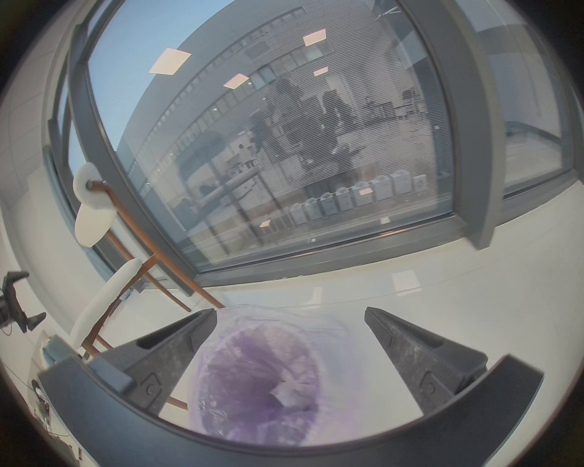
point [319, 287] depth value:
54.4 centimetres
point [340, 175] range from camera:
46.7 centimetres
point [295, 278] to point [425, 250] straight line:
50.4 centimetres
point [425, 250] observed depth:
43.7 centimetres
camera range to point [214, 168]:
53.7 centimetres
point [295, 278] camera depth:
63.0 centimetres
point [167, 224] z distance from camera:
77.3 centimetres
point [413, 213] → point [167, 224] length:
119.3 centimetres
